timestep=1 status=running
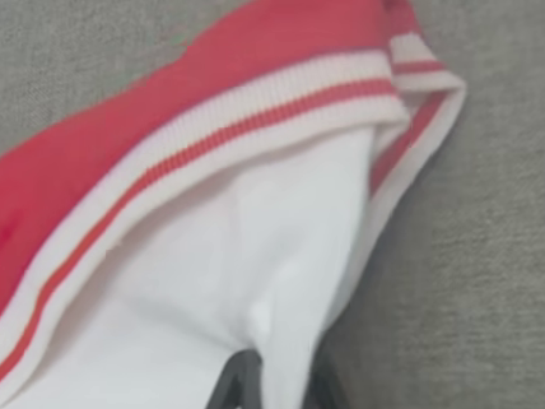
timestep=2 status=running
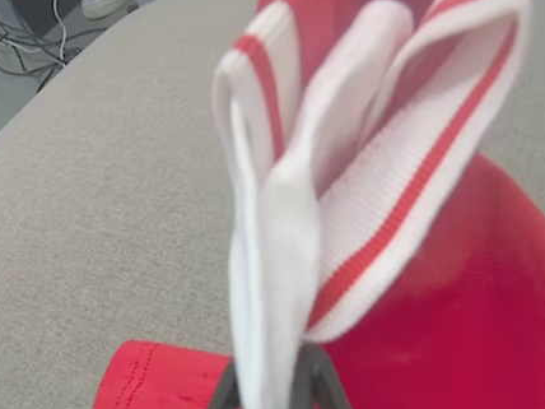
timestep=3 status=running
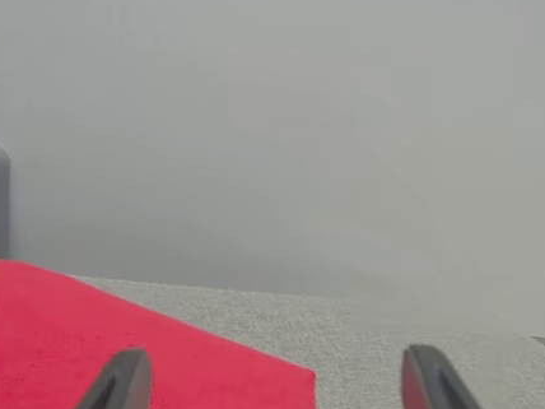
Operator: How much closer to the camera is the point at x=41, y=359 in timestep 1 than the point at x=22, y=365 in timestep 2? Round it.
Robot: 21cm
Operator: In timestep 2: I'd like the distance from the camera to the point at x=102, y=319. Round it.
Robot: 32cm
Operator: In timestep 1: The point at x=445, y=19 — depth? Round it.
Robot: 13cm
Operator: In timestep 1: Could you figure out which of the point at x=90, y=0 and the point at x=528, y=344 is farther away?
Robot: the point at x=90, y=0
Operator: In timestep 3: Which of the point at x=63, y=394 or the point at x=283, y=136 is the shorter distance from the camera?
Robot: the point at x=63, y=394
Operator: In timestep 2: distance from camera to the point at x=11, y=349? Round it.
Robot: 35cm
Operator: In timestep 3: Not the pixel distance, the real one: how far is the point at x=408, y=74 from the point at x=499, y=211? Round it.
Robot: 22cm
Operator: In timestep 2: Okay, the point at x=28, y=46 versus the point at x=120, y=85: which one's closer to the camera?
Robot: the point at x=120, y=85
